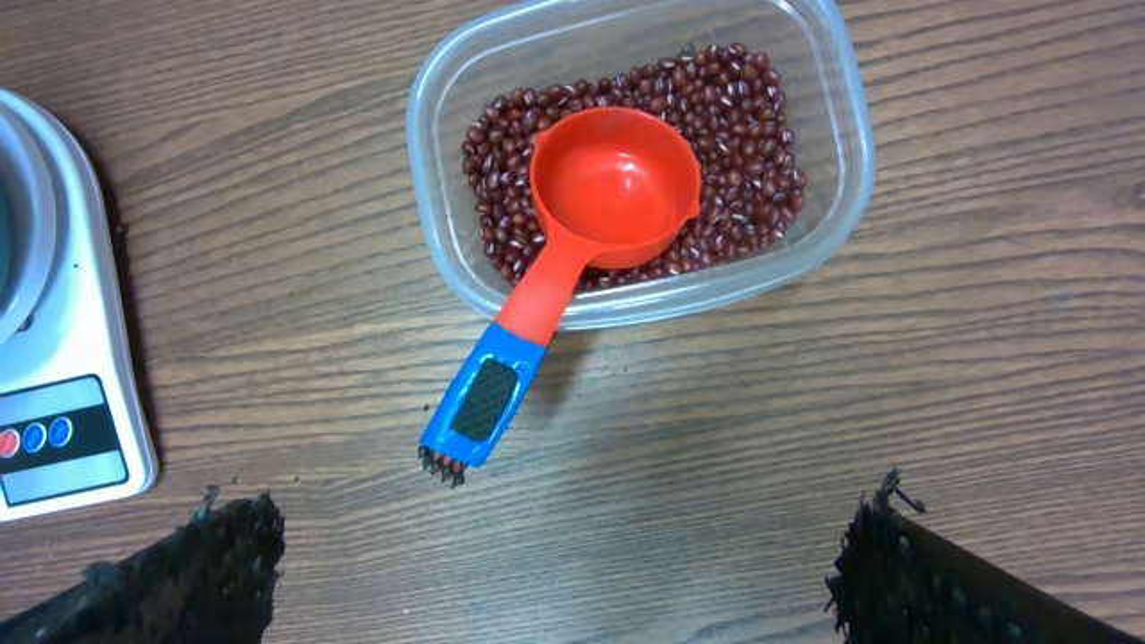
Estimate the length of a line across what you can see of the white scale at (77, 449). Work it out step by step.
Real size ≈ 17.8 cm
Opposite edges: (78, 147), (78, 505)
Size in pixels = 505 - 147 = 358 px
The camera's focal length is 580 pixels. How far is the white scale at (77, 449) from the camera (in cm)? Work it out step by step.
Distance = focal length × real size / size in pixels = 580 × 17.8 / 358 = 28.8 cm
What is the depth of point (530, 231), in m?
0.239
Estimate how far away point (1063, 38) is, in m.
0.258
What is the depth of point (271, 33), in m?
0.296
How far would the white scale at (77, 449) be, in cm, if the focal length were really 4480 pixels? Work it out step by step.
Distance = focal length × real size / size in pixels = 4480 × 17.8 / 358 = 222.7 cm
